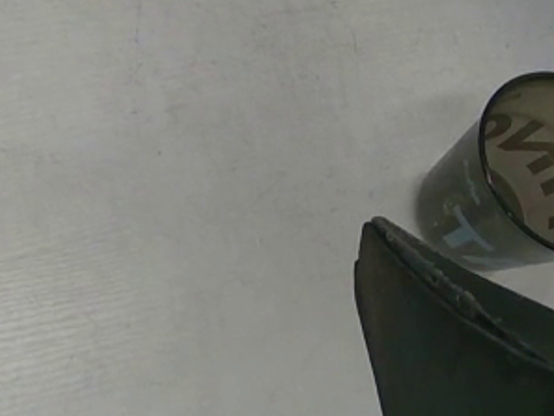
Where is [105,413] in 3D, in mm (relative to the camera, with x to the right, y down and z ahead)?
(-81, 96, 344)

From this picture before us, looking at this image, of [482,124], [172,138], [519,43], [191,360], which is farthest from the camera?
[519,43]

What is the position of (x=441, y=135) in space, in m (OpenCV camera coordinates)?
(0.094, -0.043, 0.440)

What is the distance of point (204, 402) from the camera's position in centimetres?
35.9

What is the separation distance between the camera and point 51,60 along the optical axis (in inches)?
15.13

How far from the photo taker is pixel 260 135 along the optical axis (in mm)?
407

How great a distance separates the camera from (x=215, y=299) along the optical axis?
1.228ft

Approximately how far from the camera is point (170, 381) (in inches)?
14.04

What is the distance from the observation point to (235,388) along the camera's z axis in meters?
0.36

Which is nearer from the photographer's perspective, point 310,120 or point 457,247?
point 457,247

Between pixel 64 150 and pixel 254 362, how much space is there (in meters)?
0.14

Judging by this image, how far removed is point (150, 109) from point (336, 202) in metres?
0.11

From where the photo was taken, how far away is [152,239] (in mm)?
373

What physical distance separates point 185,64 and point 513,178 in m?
0.19

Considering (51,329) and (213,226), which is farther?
(213,226)

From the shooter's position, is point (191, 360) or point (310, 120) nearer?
point (191, 360)

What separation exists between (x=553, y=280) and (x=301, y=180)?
0.15 metres

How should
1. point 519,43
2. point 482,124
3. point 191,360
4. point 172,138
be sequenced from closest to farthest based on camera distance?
1. point 482,124
2. point 191,360
3. point 172,138
4. point 519,43

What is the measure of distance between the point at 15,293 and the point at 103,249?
4.8 centimetres

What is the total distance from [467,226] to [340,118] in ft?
0.33

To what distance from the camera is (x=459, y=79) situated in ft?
1.50

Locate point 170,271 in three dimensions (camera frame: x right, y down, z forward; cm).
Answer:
(-5.4, 3.2, 37.1)

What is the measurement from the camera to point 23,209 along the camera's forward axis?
0.36m
